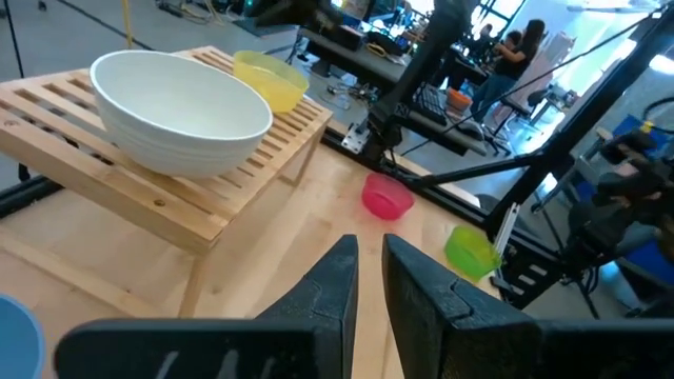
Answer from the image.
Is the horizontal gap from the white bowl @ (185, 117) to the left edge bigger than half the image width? no
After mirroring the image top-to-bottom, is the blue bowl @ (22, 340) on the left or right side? left
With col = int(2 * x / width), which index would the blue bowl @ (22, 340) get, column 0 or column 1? column 0
